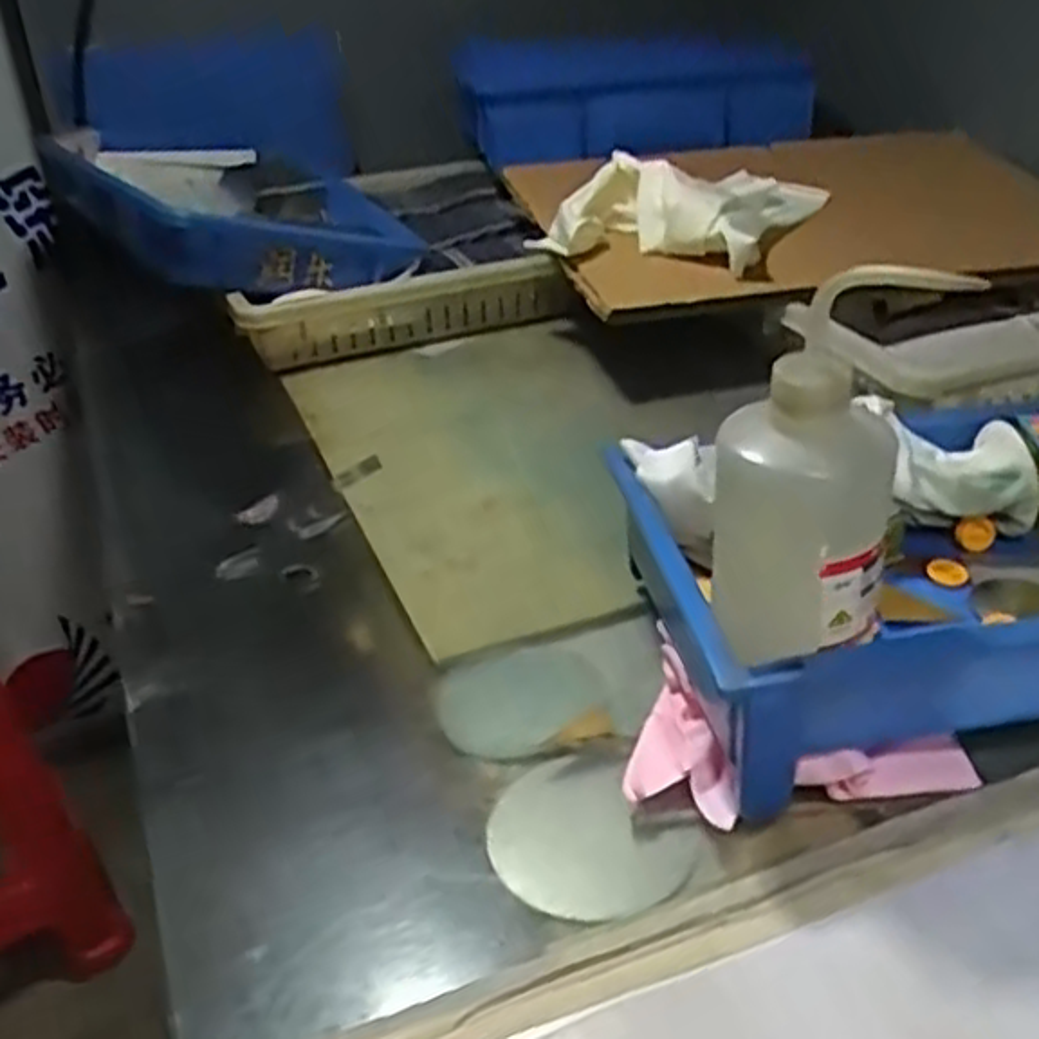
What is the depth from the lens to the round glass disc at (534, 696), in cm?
57.7
